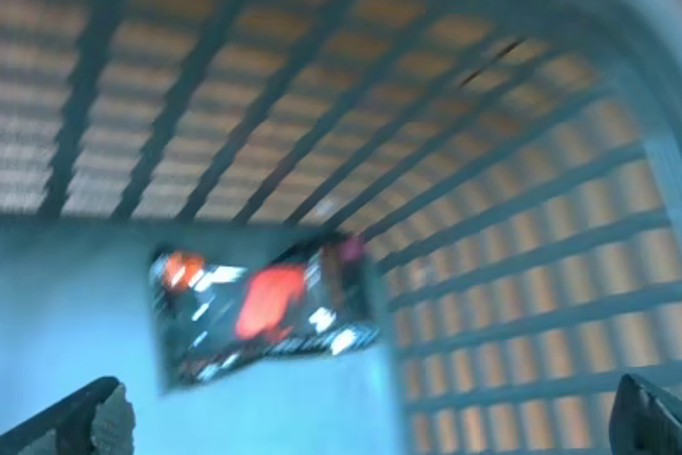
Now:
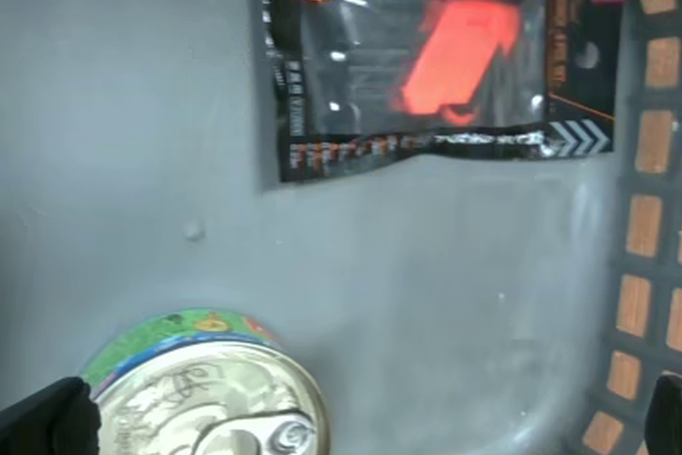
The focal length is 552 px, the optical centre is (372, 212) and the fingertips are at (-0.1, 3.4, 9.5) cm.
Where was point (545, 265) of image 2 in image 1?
[360, 419]
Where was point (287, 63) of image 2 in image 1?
[170, 320]
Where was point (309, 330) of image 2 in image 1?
out of view
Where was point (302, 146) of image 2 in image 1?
[183, 363]
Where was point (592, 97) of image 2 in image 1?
[360, 310]
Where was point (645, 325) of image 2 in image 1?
[436, 444]
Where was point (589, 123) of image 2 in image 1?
[361, 325]
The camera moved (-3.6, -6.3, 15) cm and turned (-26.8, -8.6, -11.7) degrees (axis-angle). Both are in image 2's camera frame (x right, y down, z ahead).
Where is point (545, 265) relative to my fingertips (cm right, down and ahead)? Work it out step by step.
Match in image 1: (360, 419)
Lens distortion: small
Corrected for the turn = (360, 419) rotated by (26.8, 8.6, 11.7) degrees = (429, 155)
Disparity in x = 429 - 545 = -116 px
Pixels from centre = 429 - 372 = 57 px
Depth = (focal length * move right - pixels from centre * move ahead) / disparity = (552 * (-3.6) - 57 * 15) / (-116) = (-1987.2 - 855) / (-116) = -2842.2 / (-116) = 24.5 cm
Right of the camera = (x - centre x) * depth / focal length = (545 - 372) * 24.5 / 552 = 7.7 cm
Down from the camera = (y - centre y) * depth / focal length = (265 - 212) * 24.5 / 552 = 2.4 cm
From the fingertips = (right, down, depth) - fingertips = (7.7, 2.4, 24.5) - (-0.1, 3.4, 9.5) = (7.8, -1.0, 15.0) cm
Would closing now pinch that exact spot? no
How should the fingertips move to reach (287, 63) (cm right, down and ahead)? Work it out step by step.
Match in image 1: (170, 320)
Lens distortion: small
Corrected for the turn = (170, 320) rotated by (26.8, 8.6, 11.7) degrees = (265, 24)
Disparity in y = 24 - 63 = -39 px
Pixels from centre = 24 - 212 = -188 px
Depth = (focal length * move down - pixels from centre * move ahead) / disparity = (552 * (-6.3) - (-188) * 15) / (-39) = (-3477.6 - (-2820)) / (-39) = -657.6 / (-39) = 16.9 cm
Right of the camera = (x - centre x) * depth / focal length = (287 - 372) * 16.9 / 552 = -2.6 cm
Down from the camera = (y - centre y) * depth / focal length = (63 - 212) * 16.9 / 552 = -4.6 cm
From the fingertips = (right, down, depth) - fingertips = (-2.6, -4.6, 16.9) - (-0.1, 3.4, 9.5) = (-2.5, -8.0, 7.4) cm
Would closing now pinch that exact spot? no
